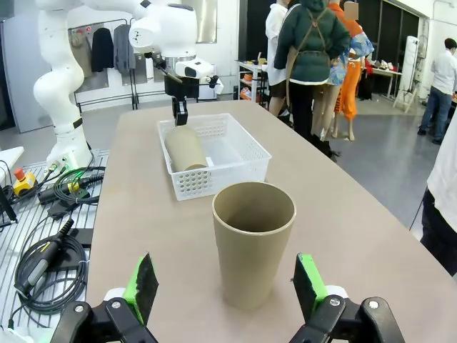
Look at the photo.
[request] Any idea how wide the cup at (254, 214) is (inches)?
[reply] About 2.9 in across.
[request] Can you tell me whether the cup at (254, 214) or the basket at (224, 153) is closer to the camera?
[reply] the cup
